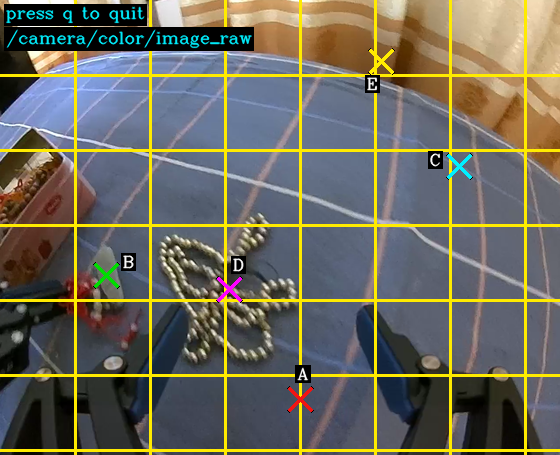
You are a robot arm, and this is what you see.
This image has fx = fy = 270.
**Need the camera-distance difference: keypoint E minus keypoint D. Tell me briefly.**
That's about 0.354 m.

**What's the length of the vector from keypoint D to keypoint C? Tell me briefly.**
Close to 0.219 m.

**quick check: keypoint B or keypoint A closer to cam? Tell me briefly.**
It looks like keypoint A is nearer.

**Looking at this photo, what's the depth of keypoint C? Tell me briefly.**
Close to 0.200 m.

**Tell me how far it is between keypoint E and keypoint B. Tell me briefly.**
My estimate is 0.649 m.

